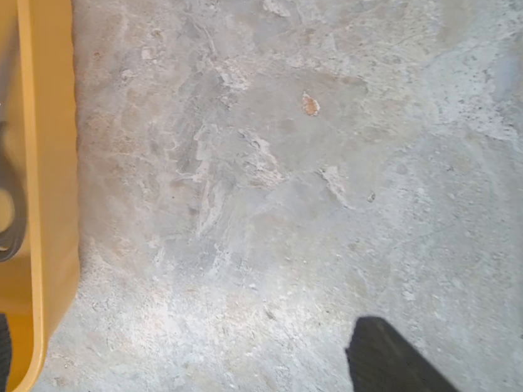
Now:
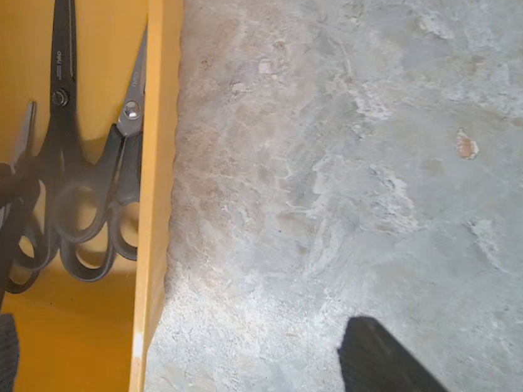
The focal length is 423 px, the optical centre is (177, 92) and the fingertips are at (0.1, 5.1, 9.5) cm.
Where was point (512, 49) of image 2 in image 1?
[334, 20]
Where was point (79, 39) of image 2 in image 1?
out of view
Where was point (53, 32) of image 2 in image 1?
out of view
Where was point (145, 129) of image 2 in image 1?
[24, 117]
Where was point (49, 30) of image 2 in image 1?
out of view
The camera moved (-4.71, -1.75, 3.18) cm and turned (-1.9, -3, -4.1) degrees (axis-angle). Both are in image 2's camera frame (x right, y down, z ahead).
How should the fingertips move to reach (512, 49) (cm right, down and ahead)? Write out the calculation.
Match in image 1: (334, 20)
Lens distortion: small
With the camera's turn undone = (334, 20) rotated by (1.9, 3, 4.1) degrees = (366, 16)
Disparity in x = 366 − 512 = -146 px
Pixels from centre = 366 − 177 = 189 px
Depth = (focal length × move right − pixels from centre × move ahead) ÷ disparity = (423 × (-4.71) − 189 × 3.18) ÷ (-146) = (-1992.33 − 601.02) ÷ (-146) = -2593.35 ÷ (-146) = 17.8 cm
Right of the camera = (x − centre x) × depth ÷ focal length = (512 − 177) × 17.8 ÷ 423 = 14.1 cm
Down from the camera = (y − centre y) × depth ÷ focal length = (49 − 92) × 17.8 ÷ 423 = -1.8 cm
Offset = (right, down, depth) − fingertips = (14.1, -1.8, 17.8) − (0.1, 5.1, 9.5) = (14.0, -6.9, 8.3) cm
Between the fingers? no
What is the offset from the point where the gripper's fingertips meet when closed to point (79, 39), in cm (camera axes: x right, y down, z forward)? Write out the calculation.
Match in image 1: out of view, so can't triangulate
Estimated depth ≈ 24.2 cm
Right of the camera ≈ -5.6 cm
Down from the camera ≈ -2.8 cm
Offset = (right, down, depth) − fingertips = (-5.6, -2.8, 24.2) − (0.1, 5.1, 9.5) = (-5.7, -7.9, 14.7) cm
Between the fingers? no
